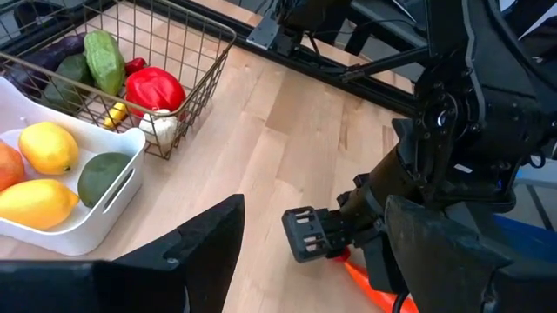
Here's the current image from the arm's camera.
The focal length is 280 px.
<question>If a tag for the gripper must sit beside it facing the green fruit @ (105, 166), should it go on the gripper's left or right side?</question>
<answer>left</answer>
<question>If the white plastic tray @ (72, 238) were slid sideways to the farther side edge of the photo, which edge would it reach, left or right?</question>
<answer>right</answer>
